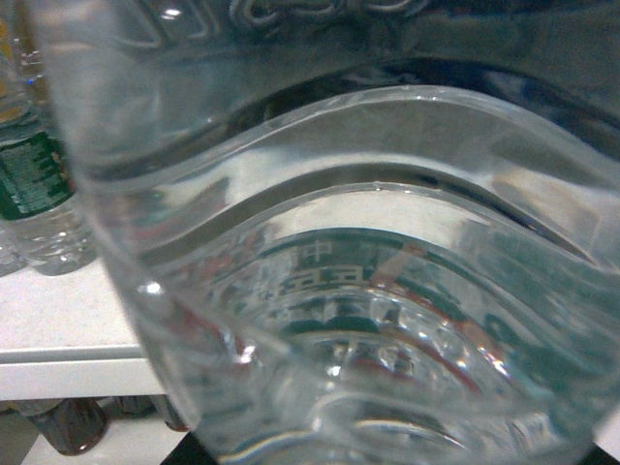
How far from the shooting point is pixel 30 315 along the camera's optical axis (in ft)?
0.98

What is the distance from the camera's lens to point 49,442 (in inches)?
18.84

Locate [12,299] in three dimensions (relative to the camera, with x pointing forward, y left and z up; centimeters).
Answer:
(31.8, 25.1, -4.8)

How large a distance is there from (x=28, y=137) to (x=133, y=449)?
0.44 m

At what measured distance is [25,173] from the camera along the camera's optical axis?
255 mm

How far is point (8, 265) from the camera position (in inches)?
13.19

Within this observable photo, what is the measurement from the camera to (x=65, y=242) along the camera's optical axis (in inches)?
12.49

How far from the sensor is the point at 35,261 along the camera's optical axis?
31.6cm

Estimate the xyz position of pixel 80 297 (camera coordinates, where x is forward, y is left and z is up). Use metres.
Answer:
(0.309, 0.189, -0.045)

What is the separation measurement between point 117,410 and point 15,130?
0.45 meters

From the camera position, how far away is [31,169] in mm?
252

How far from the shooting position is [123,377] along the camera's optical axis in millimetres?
258

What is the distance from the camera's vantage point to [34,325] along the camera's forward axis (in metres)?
0.29

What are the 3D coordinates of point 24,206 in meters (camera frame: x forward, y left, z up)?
(0.282, 0.214, 0.025)
